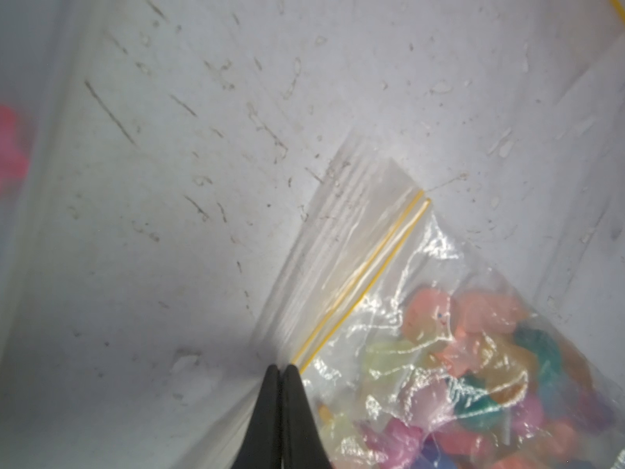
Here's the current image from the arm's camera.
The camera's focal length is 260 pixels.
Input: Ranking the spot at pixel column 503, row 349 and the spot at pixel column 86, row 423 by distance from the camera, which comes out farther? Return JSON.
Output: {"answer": "spot at pixel column 503, row 349"}
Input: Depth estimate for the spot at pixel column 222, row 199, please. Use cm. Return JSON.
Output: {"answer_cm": 7.8}
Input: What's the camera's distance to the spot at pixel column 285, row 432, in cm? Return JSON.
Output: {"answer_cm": 6.9}
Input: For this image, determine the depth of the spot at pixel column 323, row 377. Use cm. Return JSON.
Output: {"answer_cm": 10.9}
